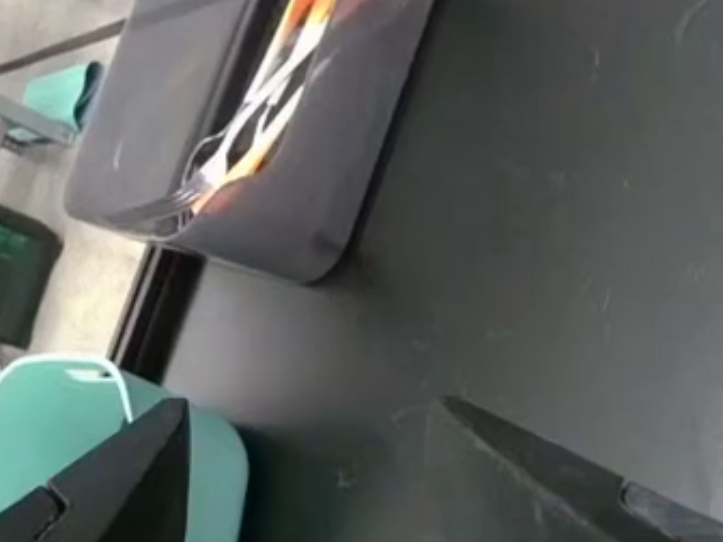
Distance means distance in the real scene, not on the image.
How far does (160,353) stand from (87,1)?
128.85 inches

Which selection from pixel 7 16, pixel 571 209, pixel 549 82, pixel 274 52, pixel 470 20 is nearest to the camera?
pixel 571 209

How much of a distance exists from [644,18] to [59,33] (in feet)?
11.815

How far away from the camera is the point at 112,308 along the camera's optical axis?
2174mm

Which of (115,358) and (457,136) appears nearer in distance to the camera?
(457,136)

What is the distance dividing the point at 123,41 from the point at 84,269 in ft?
7.261

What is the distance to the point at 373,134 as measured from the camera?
31.7 cm

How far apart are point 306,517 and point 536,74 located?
19.8 centimetres

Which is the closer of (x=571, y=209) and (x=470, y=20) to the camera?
(x=571, y=209)

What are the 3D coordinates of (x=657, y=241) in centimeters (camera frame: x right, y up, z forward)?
(8.9, 0.8, 23.3)

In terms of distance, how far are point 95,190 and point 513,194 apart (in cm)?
21.1

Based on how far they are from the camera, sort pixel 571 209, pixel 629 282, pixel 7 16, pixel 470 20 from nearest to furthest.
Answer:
1. pixel 629 282
2. pixel 571 209
3. pixel 470 20
4. pixel 7 16

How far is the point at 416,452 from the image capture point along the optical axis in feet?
0.857

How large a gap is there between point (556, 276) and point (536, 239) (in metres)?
0.017

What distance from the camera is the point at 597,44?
273 mm

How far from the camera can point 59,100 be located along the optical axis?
295.4cm

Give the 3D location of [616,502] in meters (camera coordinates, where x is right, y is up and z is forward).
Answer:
(0.025, -0.023, 0.074)

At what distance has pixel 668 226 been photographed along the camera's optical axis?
232 millimetres

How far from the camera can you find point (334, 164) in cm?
30.3

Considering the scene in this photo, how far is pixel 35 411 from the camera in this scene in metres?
0.349

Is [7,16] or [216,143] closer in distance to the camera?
[216,143]

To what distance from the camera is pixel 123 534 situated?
6.4 centimetres

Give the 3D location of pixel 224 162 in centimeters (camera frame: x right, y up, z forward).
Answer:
(-6.6, 5.2, 32.8)
